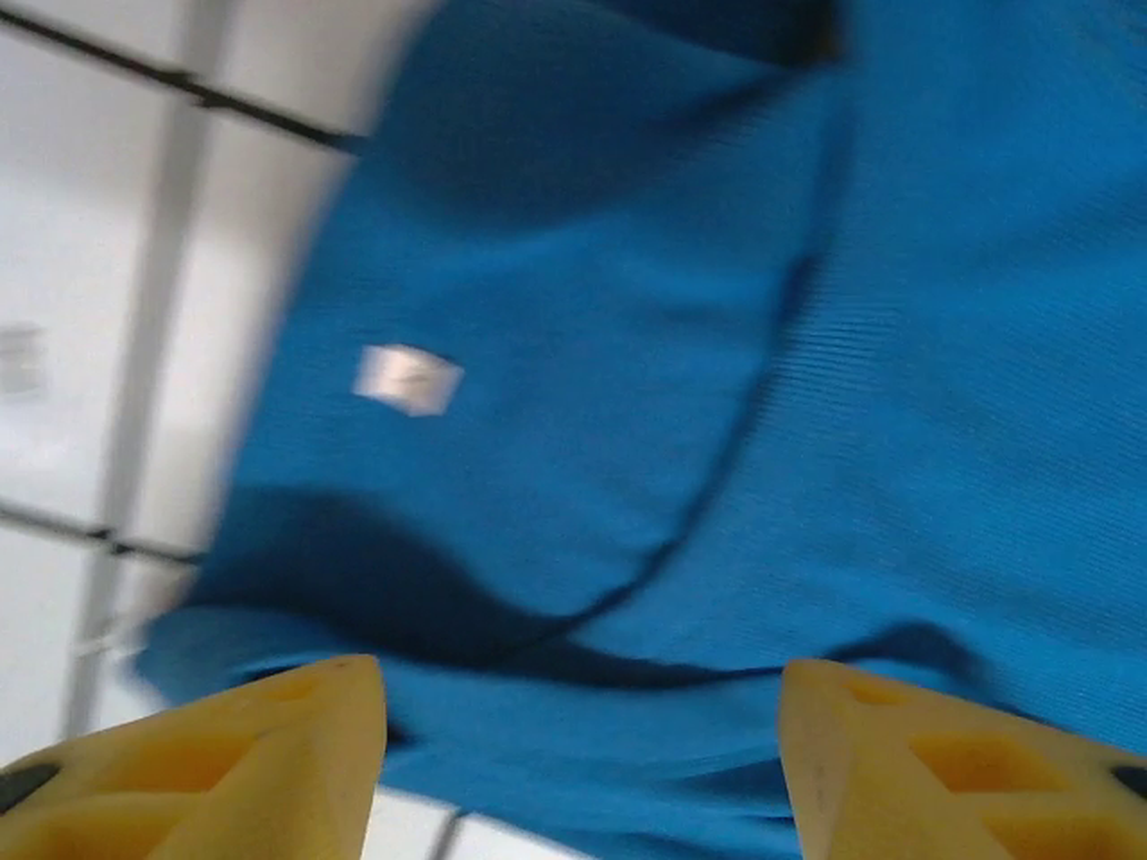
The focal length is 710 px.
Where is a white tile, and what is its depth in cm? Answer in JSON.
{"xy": [81, 129], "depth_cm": 13.2}
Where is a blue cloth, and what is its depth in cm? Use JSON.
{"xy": [791, 318], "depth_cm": 15.0}
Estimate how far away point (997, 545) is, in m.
0.173
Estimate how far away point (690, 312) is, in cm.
15.0
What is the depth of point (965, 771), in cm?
7.2
